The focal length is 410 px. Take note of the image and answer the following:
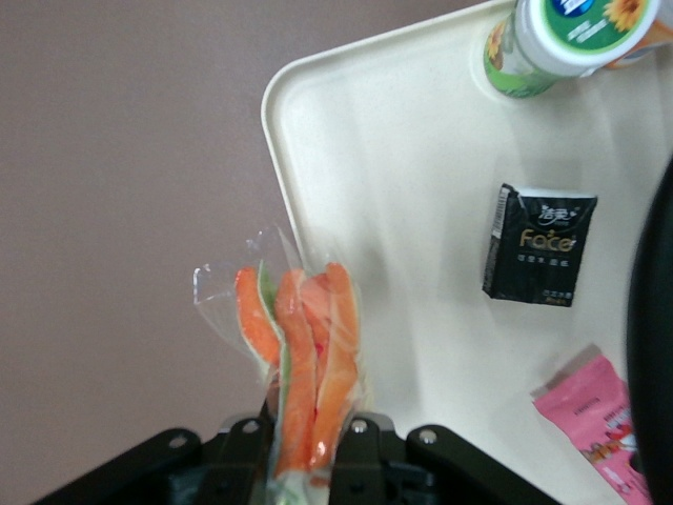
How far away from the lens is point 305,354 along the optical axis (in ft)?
0.45

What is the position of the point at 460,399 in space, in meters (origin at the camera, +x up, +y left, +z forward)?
(-0.108, -0.088, 0.297)

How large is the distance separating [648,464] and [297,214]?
23.3 cm

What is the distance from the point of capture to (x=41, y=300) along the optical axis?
307mm

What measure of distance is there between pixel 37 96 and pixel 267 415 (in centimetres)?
29.3

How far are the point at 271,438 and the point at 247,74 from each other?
0.765ft

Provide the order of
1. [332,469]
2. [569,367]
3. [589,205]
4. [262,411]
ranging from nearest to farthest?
[332,469] → [262,411] → [589,205] → [569,367]

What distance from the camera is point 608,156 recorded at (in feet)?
0.85

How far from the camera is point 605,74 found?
0.25 m

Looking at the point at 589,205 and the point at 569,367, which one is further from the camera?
the point at 569,367

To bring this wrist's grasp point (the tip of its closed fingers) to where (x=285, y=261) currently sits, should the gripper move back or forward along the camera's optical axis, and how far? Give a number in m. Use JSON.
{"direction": "forward", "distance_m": 0.133}

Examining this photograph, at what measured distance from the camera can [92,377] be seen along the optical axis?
0.32 metres

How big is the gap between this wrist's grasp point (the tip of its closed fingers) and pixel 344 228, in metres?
0.14

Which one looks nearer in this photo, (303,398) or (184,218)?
(303,398)

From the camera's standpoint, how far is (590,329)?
281mm

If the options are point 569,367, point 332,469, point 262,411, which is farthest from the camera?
point 569,367

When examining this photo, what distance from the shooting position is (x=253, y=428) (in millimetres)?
109

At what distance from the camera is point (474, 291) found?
0.922 ft

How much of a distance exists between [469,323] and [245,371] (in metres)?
0.17

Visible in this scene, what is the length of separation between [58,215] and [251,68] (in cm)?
17.7

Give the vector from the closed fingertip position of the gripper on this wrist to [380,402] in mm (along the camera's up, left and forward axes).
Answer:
(-58, -39, 147)

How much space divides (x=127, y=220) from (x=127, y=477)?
0.24 m

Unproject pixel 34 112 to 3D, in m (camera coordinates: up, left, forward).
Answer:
(0.099, 0.215, 0.281)

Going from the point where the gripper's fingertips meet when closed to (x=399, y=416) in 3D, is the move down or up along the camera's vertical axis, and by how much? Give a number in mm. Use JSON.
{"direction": "down", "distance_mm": 69}

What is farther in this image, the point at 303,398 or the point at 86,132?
the point at 86,132

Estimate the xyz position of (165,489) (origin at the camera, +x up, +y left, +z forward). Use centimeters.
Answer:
(-5.7, 4.2, 9.7)

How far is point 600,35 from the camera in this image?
0.17 metres
